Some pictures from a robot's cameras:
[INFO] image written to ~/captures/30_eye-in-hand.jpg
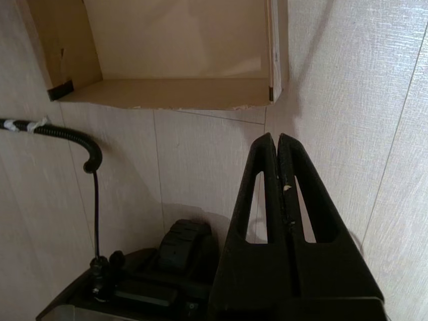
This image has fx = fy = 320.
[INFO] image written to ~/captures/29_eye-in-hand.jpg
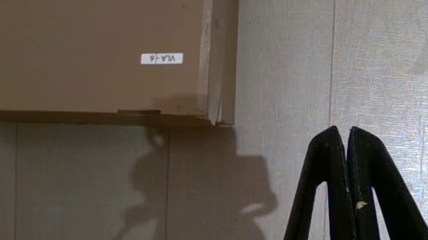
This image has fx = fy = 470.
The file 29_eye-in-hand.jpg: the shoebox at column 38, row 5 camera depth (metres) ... 0.511
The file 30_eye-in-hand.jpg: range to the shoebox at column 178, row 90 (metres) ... 0.478
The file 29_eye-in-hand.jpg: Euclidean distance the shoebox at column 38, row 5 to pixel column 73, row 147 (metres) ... 0.207
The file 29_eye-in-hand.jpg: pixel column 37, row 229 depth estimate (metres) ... 0.659
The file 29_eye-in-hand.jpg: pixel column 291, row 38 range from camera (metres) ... 0.576
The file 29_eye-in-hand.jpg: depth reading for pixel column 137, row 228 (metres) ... 0.626
